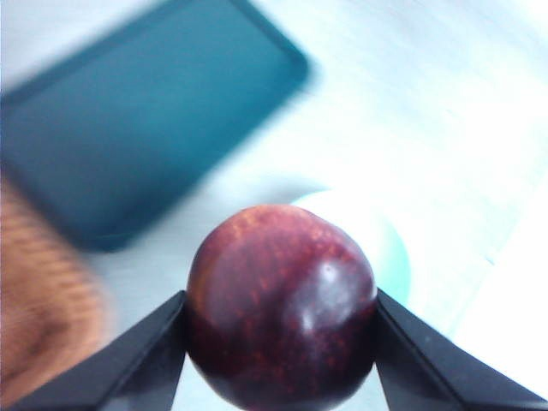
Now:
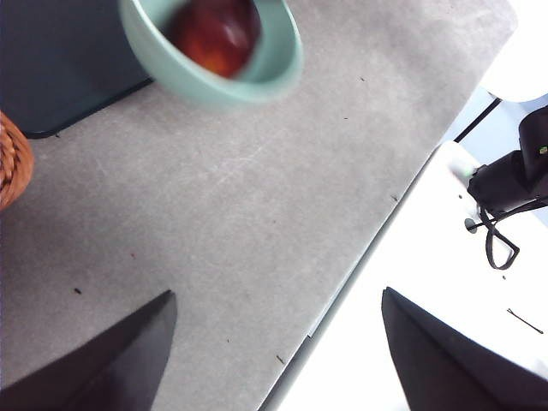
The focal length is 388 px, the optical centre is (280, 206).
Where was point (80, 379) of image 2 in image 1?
on the gripper
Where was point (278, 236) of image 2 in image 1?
hidden
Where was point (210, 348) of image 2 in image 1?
out of view
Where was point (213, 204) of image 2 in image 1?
hidden
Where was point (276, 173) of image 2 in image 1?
hidden
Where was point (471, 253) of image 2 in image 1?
out of view
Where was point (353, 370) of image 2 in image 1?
out of view
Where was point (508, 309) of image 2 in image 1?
out of view
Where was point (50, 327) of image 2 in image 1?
out of view
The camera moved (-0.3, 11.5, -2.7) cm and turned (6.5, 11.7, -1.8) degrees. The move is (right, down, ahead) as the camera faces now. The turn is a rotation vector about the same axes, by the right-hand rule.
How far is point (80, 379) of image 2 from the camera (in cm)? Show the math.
In image 1: it moves with the camera, so can't triangulate
Depth ~ 7.5 cm
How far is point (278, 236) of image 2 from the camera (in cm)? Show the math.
In image 1: hidden, so can't triangulate
Depth ~ 35.4 cm
